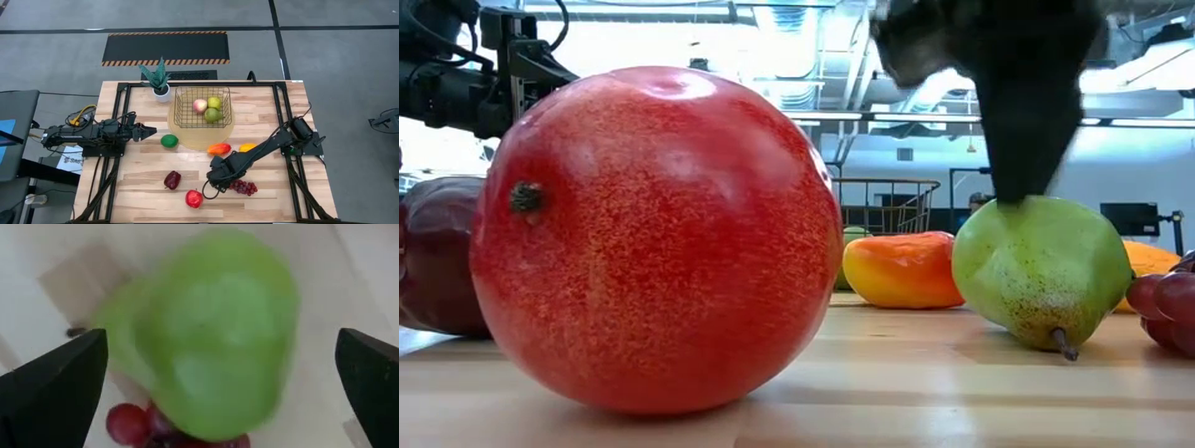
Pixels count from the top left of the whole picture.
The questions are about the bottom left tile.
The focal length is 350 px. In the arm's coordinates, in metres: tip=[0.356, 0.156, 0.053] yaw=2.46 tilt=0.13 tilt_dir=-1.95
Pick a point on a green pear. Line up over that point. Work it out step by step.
Green pear: pixel (203, 342)
Where the gripper would land: (221, 343)
Error right in the picture ≈ -0.006 m
Error up in the picture ≈ 0.001 m
Picture right, in the arm's axes = (cos(yaw), sin(yaw)) = (cos(2.46), sin(2.46)) = (-0.777, 0.630)
Picture up, in the arm's axes = (-sin(yaw), cos(yaw)) = (-0.630, -0.777)
Move = error right · picture right + error up · picture up = -0.006 · (-0.777, 0.630) + 0.001 · (-0.630, -0.777) = (0.004, -0.005) m
Target = tip + move = (0.356, 0.156) + (0.004, -0.005) = (0.360, 0.151) m
Length of the move = √(0.004² + (-0.005)²) = 0.006 m
Lined up to begin with (within 0.02 m)? 0.006 < 0.02, so yes
